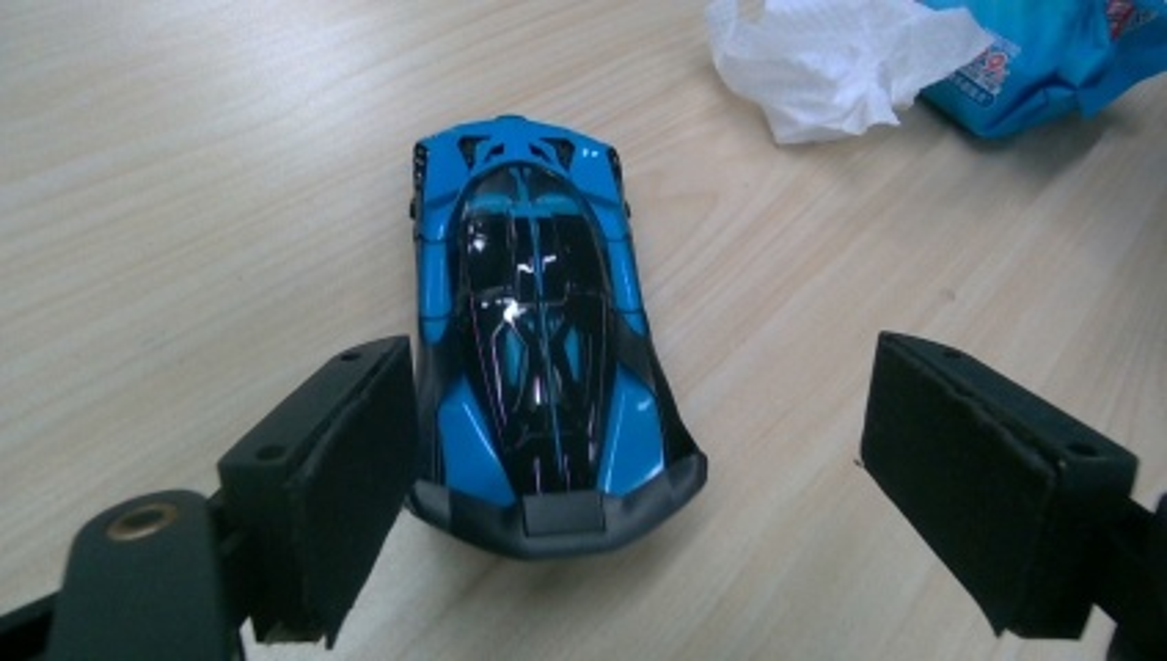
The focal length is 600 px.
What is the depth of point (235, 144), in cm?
20.7
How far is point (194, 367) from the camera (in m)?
0.17
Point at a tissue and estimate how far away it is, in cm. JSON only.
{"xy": [827, 64], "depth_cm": 23.0}
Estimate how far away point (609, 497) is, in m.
0.13
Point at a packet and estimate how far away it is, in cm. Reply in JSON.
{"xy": [1044, 53], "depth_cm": 23.9}
